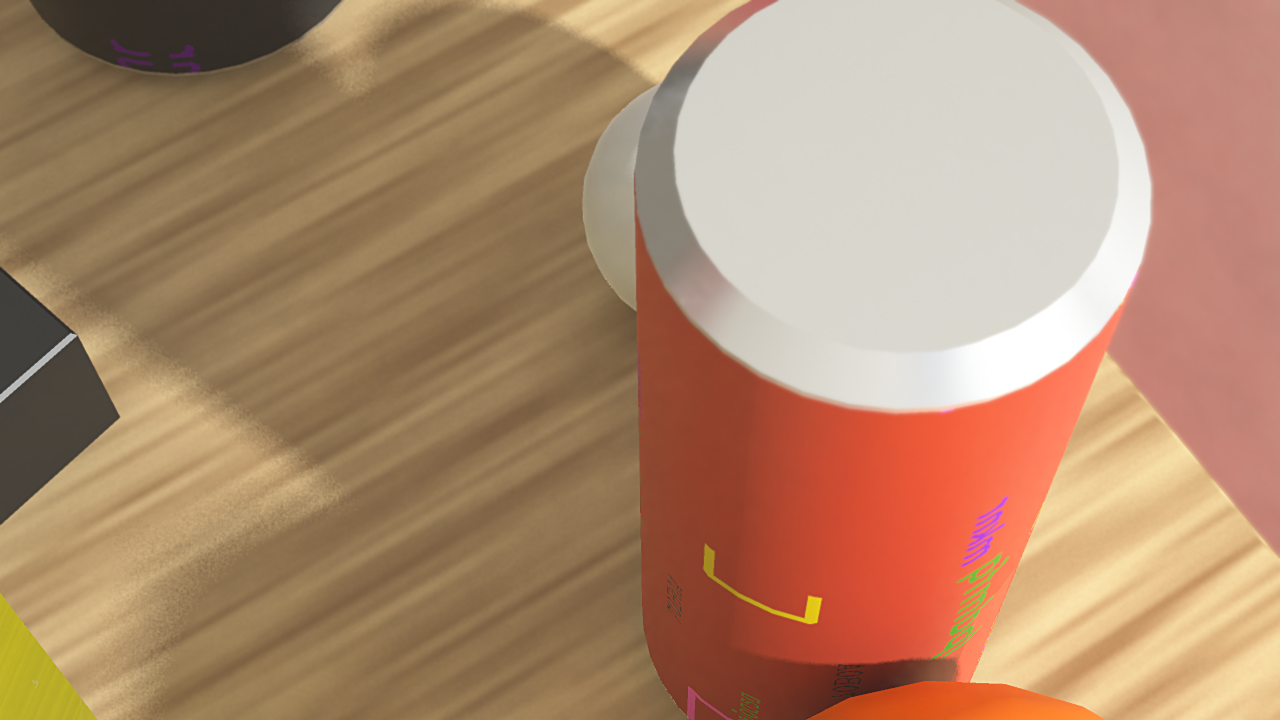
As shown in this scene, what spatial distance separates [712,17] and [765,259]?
0.185m

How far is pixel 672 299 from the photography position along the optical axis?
214mm

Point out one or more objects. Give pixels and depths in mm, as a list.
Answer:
- can (864,335): 206 mm

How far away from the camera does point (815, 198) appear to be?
8.39 inches

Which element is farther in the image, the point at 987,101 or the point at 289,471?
the point at 289,471

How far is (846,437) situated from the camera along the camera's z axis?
0.214 meters

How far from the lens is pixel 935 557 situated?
0.801 ft

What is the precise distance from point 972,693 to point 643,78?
153 mm

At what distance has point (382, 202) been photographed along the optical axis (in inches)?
14.57

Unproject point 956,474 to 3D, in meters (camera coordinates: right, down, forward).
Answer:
(0.033, 0.012, 0.223)

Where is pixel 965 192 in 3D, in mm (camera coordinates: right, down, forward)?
(33, -17, 213)

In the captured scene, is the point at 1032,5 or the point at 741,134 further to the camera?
the point at 1032,5

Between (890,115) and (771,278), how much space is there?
0.023 metres

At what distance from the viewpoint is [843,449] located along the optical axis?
216 mm

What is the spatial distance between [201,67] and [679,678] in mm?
144

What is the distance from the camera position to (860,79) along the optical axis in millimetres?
220

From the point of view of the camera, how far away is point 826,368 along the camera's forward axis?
207 millimetres
